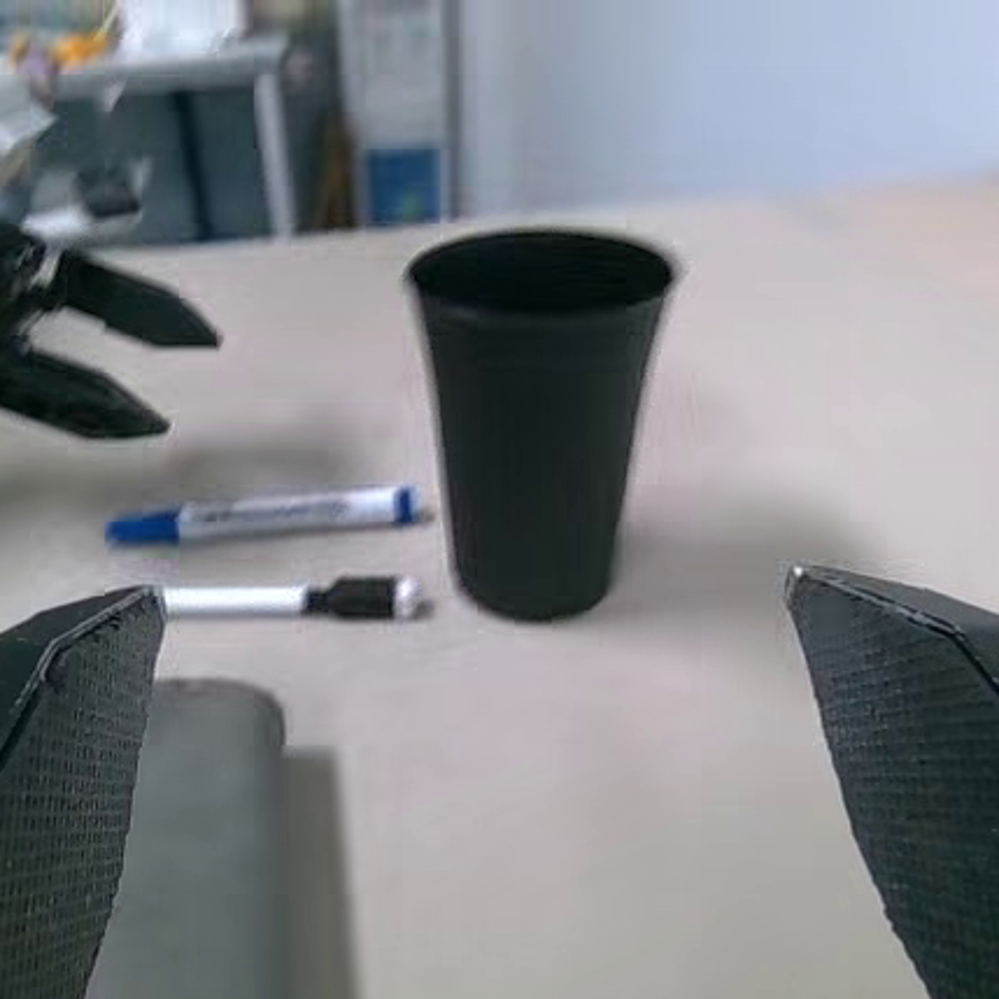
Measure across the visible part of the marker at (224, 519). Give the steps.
Physical size: about 12.9 cm
Endpoints: (107, 529), (420, 503)
Apparent size = sqrt((420 - 107)^2 + (529 - 503)^2) = 314 px
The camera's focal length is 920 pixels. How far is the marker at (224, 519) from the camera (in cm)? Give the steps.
Depth = focal length * physical size / apparent size = 920 * 12.9 / 314 = 37.8 cm
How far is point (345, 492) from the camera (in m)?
0.385
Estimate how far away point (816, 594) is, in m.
0.098
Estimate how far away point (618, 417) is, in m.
0.284
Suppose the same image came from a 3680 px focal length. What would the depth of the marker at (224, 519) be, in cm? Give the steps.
Depth = focal length * physical size / apparent size = 3680 * 12.9 / 314 = 151.2 cm
